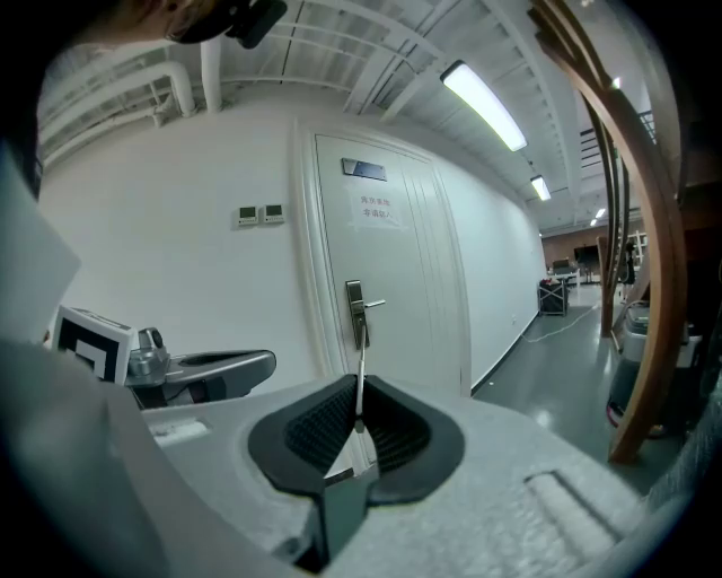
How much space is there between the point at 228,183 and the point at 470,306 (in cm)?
165.3

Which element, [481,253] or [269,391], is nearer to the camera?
[269,391]

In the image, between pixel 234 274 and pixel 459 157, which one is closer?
pixel 234 274

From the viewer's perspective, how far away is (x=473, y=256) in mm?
1244

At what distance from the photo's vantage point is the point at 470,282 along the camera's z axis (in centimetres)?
120.3

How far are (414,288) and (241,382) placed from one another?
920mm

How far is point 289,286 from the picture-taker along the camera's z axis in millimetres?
655

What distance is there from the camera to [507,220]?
173.5 centimetres

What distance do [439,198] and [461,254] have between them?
0.448m

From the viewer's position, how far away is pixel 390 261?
88.4 centimetres

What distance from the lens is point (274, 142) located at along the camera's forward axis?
62.8 cm

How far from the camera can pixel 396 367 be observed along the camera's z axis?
34.28 inches

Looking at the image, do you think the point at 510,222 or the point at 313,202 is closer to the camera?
the point at 313,202

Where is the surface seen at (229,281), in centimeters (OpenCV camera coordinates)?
(-50.8, -2.8, 55.3)

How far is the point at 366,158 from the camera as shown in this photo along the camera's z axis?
2.799 feet

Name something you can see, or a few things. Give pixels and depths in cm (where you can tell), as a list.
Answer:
- lock plate (355, 313): 78.0 cm
- key (360, 383)

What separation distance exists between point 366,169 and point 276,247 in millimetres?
654

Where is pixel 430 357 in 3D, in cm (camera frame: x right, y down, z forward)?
(41.9, 42.6, 98.1)
